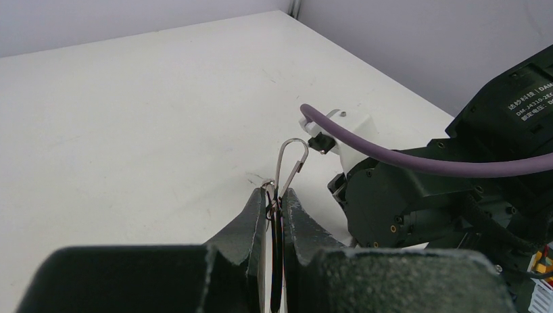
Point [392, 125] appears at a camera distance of 23.3 in.
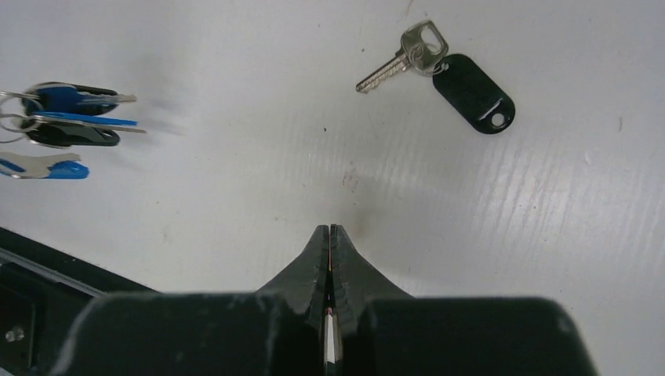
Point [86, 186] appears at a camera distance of 10.5 in.
